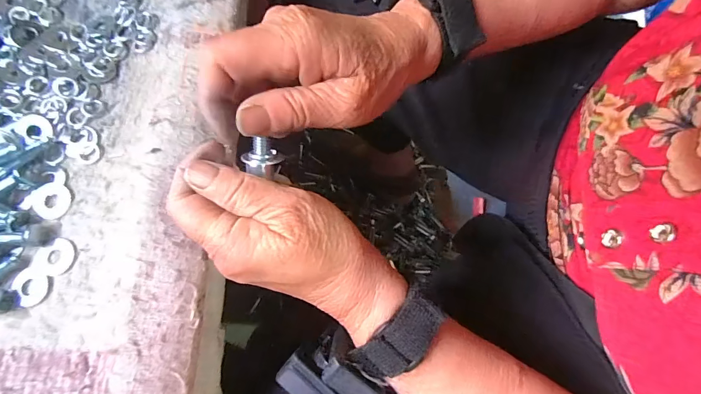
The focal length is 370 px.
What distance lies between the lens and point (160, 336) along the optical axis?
206 millimetres

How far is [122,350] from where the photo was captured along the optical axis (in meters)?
0.201

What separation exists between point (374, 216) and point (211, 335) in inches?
18.01

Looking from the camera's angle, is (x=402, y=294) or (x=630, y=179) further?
(x=630, y=179)

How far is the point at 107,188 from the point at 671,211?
0.327m

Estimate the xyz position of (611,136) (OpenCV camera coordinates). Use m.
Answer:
(0.163, -0.037, 0.233)

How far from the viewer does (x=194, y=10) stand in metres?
0.266

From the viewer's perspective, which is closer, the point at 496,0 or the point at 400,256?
the point at 496,0

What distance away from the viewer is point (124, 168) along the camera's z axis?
0.234 metres

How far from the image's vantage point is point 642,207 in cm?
21.7

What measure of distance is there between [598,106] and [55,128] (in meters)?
0.355

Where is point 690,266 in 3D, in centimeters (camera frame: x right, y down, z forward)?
(17.3, 3.5, 18.9)

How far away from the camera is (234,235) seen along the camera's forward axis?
17.5 cm

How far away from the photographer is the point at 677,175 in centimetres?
20.1

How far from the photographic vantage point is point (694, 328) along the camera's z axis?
183mm

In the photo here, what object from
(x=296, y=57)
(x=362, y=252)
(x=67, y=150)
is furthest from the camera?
(x=67, y=150)

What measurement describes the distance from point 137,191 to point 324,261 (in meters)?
0.130

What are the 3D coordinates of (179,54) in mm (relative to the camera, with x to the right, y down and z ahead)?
(-117, -98, 256)

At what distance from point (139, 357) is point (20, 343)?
0.070 metres

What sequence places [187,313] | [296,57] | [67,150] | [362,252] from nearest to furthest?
[296,57]
[362,252]
[187,313]
[67,150]

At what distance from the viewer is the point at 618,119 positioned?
0.228 m

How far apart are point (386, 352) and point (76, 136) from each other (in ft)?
0.766

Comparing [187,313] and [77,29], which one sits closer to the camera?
[187,313]
